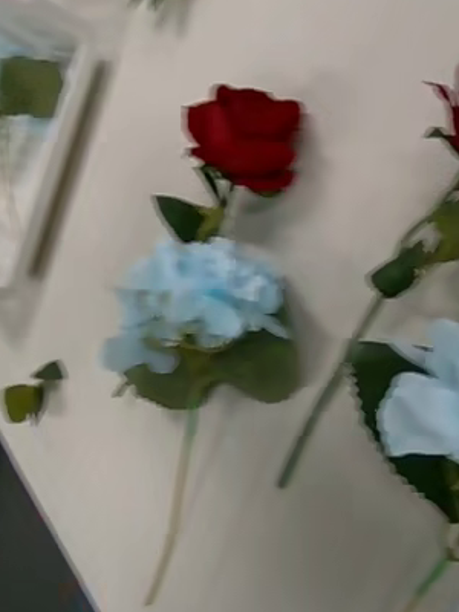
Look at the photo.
[INFO] Euclidean distance the surface at (303, 308) to the surface at (66, 360) (inches): 15
[INFO] estimated 3D distance, the surface at (354, 554) to the surface at (193, 491) (inches): 7
[INFO] distance from the surface at (52, 225) to the surface at (262, 308) (inches): 20
[INFO] shallower of the surface at (66, 360) and the surface at (193, 491): surface at (193, 491)
[INFO] the surface at (196, 550) depth from viewpoint (inches): 18
[INFO] camera depth of the surface at (303, 308) (inches): 17
